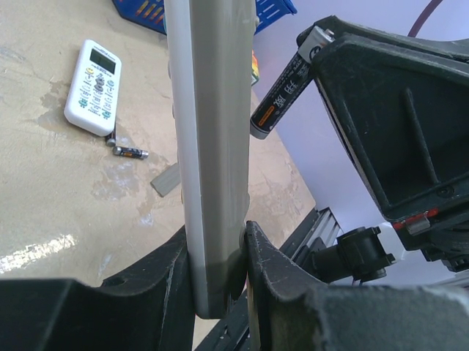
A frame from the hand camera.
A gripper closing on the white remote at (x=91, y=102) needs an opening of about 5.0 cm.
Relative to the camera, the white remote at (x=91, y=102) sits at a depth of 30.2 cm.
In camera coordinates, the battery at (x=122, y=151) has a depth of 32.4 cm.
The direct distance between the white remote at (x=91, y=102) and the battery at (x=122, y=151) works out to 6.1 cm.
